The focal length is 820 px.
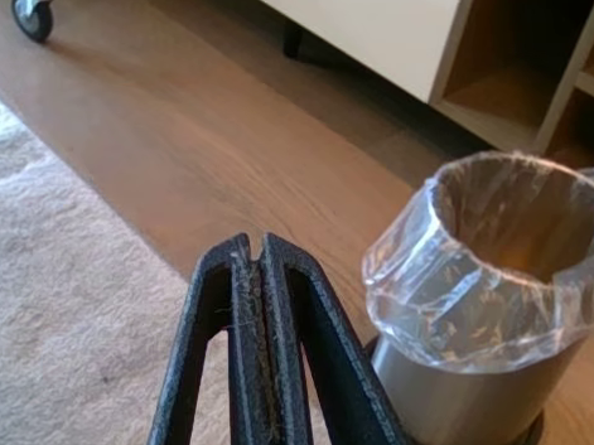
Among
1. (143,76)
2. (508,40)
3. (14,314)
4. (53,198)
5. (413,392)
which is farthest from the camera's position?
(143,76)

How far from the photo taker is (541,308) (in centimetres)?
73.6

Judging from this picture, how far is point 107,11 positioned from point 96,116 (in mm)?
376

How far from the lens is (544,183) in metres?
0.914

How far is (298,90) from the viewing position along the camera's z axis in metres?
1.565

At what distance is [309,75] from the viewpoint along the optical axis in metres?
1.611

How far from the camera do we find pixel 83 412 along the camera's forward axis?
0.940m

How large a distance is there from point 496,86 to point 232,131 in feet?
1.393

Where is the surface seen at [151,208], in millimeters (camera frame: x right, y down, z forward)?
(-223, -20, 1249)

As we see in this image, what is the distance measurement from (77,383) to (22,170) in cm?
43.7

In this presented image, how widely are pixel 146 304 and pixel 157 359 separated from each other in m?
0.098

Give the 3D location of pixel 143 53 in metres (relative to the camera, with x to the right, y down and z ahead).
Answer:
(-0.298, -0.319, 1.595)

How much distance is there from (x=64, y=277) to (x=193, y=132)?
0.410 meters

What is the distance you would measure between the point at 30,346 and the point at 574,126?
801 millimetres

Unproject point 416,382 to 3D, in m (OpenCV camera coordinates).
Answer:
(0.126, 0.175, 0.910)

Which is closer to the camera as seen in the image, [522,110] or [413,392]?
[413,392]

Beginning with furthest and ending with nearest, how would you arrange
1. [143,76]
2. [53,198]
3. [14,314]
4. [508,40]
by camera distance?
[143,76]
[508,40]
[53,198]
[14,314]

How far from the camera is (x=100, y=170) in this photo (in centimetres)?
130.2

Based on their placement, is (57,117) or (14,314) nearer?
(14,314)

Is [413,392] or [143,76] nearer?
[413,392]

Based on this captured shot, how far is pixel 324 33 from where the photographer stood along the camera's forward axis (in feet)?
4.853

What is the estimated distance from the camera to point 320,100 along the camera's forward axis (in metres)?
1.551

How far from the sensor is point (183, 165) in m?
1.341
